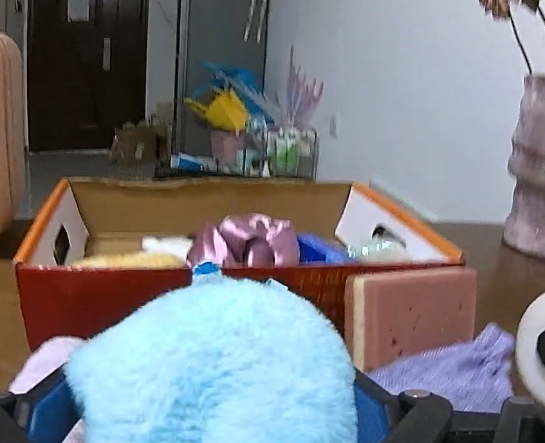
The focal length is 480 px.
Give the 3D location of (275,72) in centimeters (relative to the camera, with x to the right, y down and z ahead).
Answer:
(3.3, -87.4, 274.0)

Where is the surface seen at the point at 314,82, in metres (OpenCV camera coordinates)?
(0.201, -0.637, 2.143)

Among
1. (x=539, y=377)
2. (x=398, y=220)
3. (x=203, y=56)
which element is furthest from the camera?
(x=203, y=56)

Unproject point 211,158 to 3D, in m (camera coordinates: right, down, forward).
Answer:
(-0.376, -0.392, 2.970)

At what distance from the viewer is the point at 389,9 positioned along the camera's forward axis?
1.44m

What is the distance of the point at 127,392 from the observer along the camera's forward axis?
102 mm

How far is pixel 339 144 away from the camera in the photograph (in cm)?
187.9

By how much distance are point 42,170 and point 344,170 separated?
2.89 meters

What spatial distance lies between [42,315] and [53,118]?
4.60 m

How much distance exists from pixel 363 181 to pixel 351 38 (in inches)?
22.02

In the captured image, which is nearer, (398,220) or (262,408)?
(262,408)

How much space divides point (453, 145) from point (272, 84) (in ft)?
5.96

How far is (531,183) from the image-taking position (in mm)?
581

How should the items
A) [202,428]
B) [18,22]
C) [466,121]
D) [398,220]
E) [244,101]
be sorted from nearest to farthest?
[202,428] → [398,220] → [466,121] → [244,101] → [18,22]

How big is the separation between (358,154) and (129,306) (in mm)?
1510

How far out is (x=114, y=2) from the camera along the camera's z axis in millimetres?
4101

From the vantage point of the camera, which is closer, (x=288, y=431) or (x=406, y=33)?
(x=288, y=431)

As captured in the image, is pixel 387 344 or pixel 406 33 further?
pixel 406 33

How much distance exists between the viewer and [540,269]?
54.6cm

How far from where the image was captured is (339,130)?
1866 millimetres

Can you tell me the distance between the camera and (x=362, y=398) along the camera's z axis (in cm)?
11.6

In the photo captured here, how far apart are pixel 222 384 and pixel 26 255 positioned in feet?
0.75

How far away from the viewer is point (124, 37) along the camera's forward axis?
4247 mm
